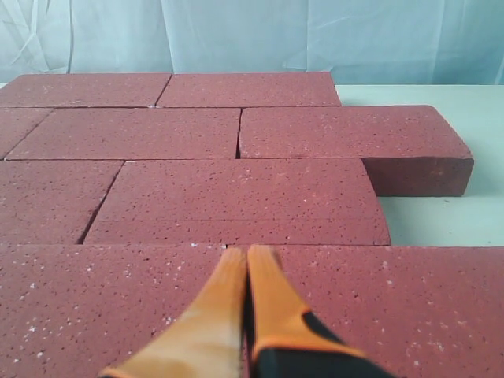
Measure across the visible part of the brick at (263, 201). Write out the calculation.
Physical span ≈ 23.5 cm
Opposite edges: (106, 200), (377, 202)
Span in pixels = √((377 - 106)² + (202 - 200)²) = 271 px
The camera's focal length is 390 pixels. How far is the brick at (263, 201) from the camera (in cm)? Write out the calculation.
Distance from the camera = focal length · physical span / span in pixels = 390 · 23.5 / 271 = 33.8 cm
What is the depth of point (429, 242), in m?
0.36
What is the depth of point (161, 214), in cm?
32.5
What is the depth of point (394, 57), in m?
0.66
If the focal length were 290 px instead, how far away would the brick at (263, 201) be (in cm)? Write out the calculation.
Distance from the camera = focal length · physical span / span in pixels = 290 · 23.5 / 271 = 25.1 cm
